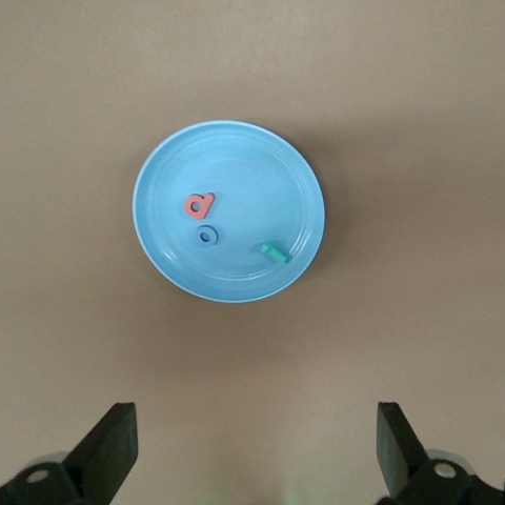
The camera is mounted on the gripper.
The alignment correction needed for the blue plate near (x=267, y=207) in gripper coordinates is 0.3 inches to the left and 3.6 inches up.
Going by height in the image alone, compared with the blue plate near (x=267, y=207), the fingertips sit lower.
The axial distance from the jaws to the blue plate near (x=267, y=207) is 11.1 inches.
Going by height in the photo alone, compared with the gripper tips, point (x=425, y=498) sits lower.
